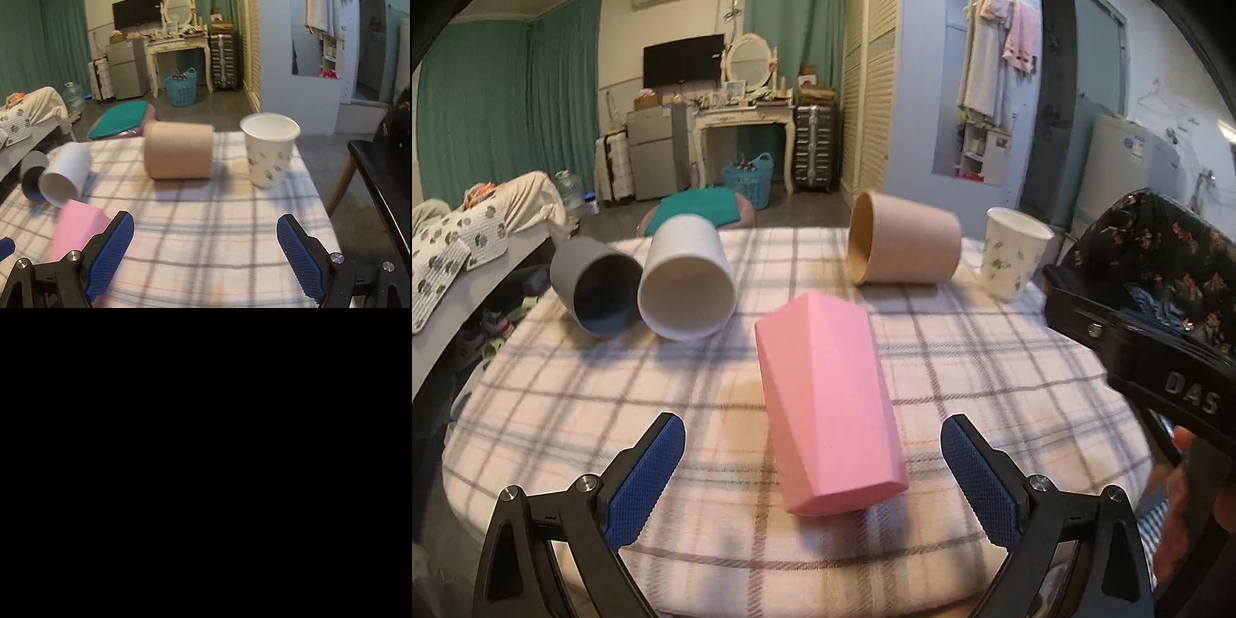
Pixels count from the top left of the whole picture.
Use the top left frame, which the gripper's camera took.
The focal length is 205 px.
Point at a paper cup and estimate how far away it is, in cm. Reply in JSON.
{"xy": [269, 151], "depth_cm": 22.7}
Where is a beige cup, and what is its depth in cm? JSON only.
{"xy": [178, 150], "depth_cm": 25.4}
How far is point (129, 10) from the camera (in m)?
2.12
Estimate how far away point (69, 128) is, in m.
1.53
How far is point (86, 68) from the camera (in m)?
2.70
